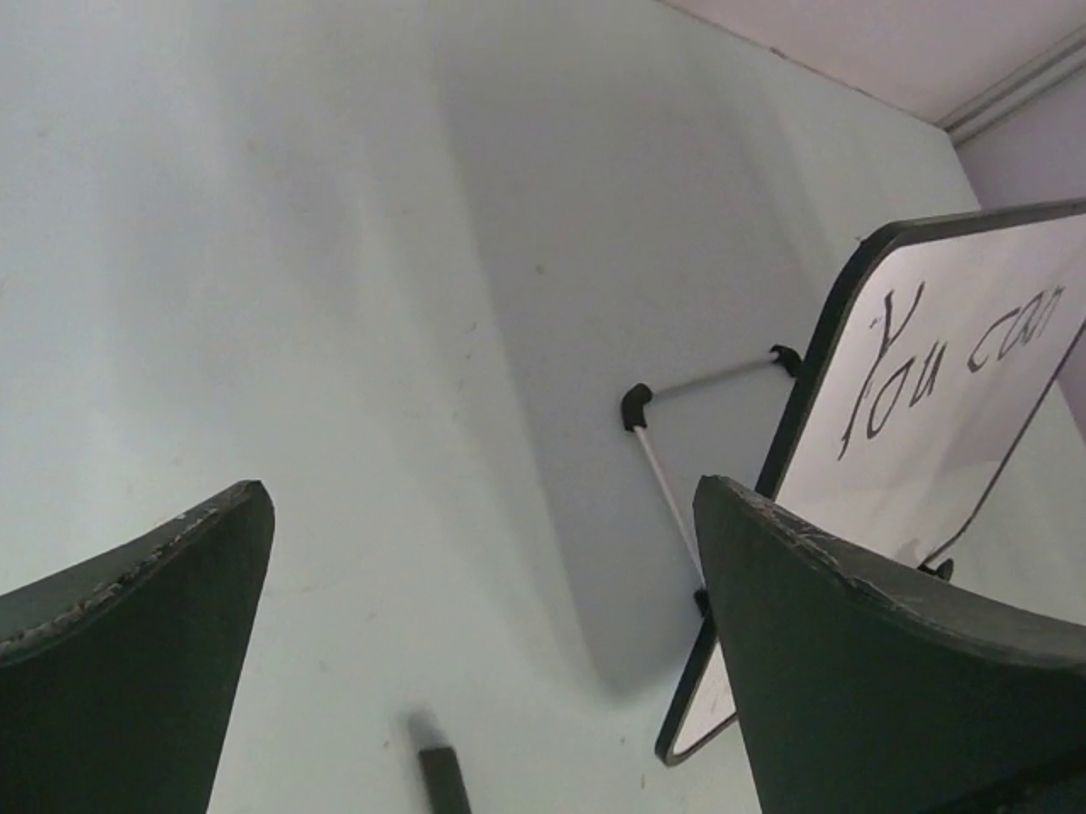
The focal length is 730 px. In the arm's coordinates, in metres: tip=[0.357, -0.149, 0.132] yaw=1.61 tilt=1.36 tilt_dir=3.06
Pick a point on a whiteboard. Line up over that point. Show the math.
Whiteboard: pixel (968, 292)
Spot straight below the gripper: (298, 607)
Error right in the image ≈ 0.171 m
Error up in the image ≈ 0.093 m
Image right, in the arm's axes = (cos(yaw), sin(yaw)) = (cos(1.61), sin(1.61)) = (-0.039, 0.999)
Image up, in the arm's axes = (-sin(yaw), cos(yaw)) = (-0.999, -0.039)
Move = error right · image right + error up · image up = 0.171 · (-0.039, 0.999) + 0.093 · (-0.999, -0.039) = (-0.100, 0.167) m
Goal = tip + move = (0.357, -0.149) + (-0.100, 0.167) = (0.257, 0.018) m
Distance to move = √((-0.100)² + 0.167²) = 0.195 m
Already lined up (within 0.02 m)? 0.195 ≥ 0.02, so no
